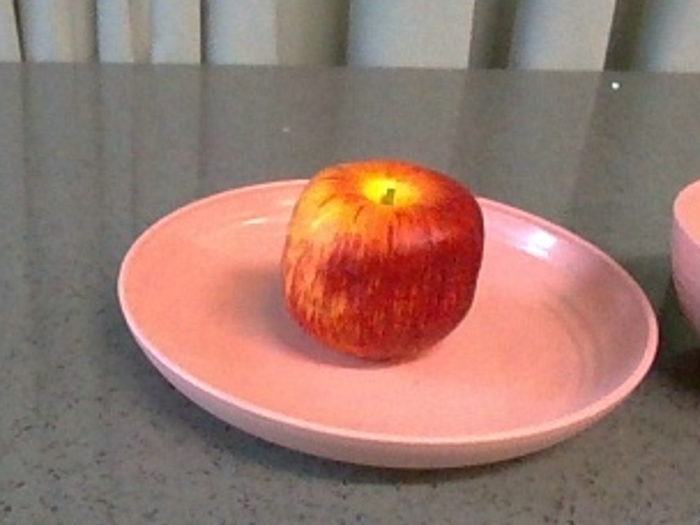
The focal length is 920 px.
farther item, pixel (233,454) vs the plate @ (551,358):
the plate @ (551,358)
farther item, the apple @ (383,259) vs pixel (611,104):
pixel (611,104)
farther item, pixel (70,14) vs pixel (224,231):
pixel (70,14)
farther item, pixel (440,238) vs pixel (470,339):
pixel (470,339)
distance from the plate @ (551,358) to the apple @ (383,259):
8.6 centimetres
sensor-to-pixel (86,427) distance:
29.6 centimetres
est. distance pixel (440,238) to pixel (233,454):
9.8 centimetres
